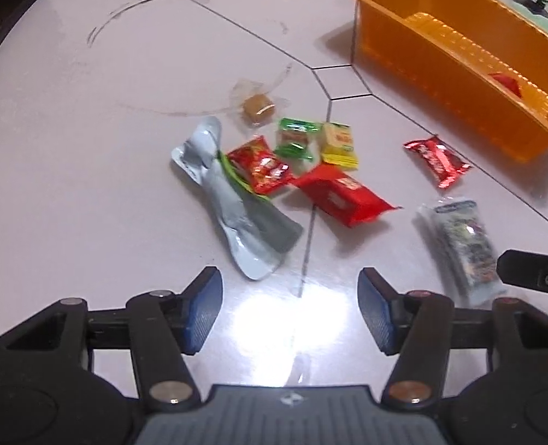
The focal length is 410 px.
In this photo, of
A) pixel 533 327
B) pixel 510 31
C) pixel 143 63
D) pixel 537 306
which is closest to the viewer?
pixel 533 327

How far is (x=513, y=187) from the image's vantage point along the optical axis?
1.086 ft

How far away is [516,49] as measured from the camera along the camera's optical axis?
417 millimetres

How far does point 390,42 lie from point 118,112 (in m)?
0.268

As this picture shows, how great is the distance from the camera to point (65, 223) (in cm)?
26.2

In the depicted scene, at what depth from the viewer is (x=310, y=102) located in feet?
1.146

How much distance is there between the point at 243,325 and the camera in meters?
0.245

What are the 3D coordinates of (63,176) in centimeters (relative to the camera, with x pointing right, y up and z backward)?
(-16.1, 3.2, -28.1)

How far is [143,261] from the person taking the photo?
257 millimetres

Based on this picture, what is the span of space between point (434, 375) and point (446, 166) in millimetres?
282

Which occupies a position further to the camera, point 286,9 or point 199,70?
point 286,9

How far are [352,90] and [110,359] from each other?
305mm

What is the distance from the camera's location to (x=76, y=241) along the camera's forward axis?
0.844ft

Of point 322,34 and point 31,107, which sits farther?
point 322,34

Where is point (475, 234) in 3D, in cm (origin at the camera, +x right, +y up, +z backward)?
(14.4, -1.1, -26.9)

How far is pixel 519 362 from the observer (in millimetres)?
63

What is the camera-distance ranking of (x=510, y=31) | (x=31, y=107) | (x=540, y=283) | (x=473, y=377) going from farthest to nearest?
(x=510, y=31)
(x=31, y=107)
(x=473, y=377)
(x=540, y=283)

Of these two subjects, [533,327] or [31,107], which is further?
[31,107]

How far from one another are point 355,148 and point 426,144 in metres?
0.061

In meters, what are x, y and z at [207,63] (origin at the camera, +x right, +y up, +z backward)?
(-0.064, 0.149, -0.361)

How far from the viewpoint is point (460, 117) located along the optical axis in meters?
0.367

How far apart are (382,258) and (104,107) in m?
0.257

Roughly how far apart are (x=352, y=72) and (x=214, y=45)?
141mm
